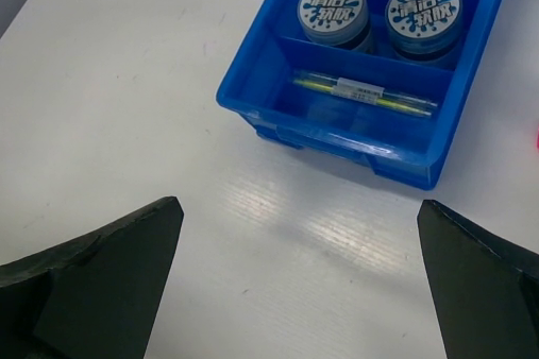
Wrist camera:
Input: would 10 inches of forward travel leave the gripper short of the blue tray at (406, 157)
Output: nope
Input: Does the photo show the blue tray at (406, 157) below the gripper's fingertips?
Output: nope
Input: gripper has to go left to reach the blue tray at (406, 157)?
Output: nope
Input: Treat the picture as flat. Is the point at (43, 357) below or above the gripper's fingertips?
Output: below
